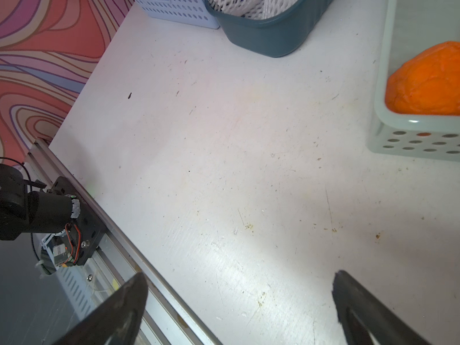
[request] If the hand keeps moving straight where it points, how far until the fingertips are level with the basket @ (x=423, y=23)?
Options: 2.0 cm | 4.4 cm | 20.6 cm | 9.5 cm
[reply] 20.6 cm
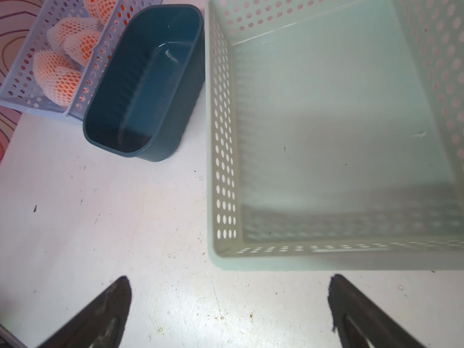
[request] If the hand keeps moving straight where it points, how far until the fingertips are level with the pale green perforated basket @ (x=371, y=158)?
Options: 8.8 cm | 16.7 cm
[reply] 16.7 cm
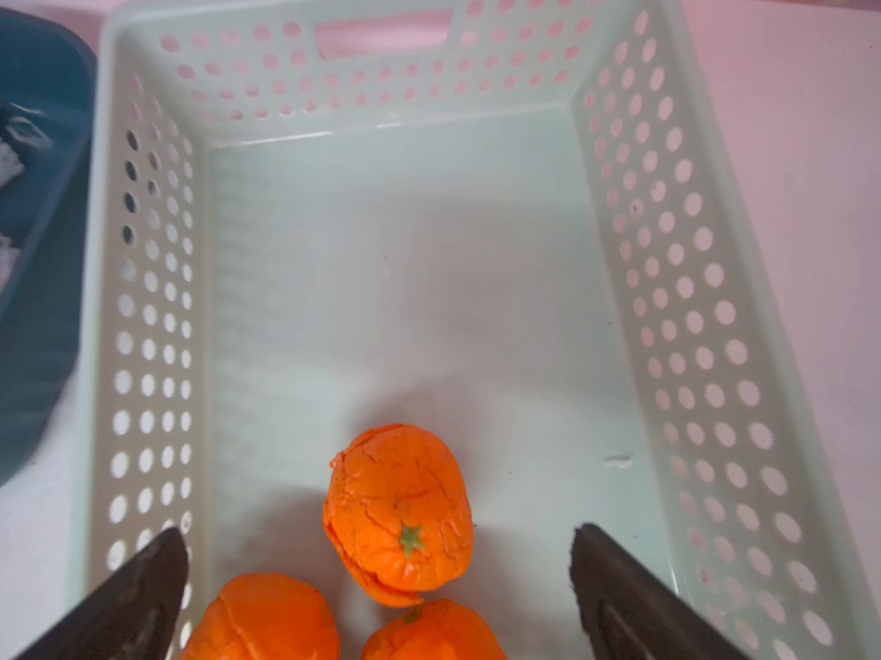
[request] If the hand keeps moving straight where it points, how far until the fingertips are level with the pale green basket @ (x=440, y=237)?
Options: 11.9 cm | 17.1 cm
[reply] 17.1 cm
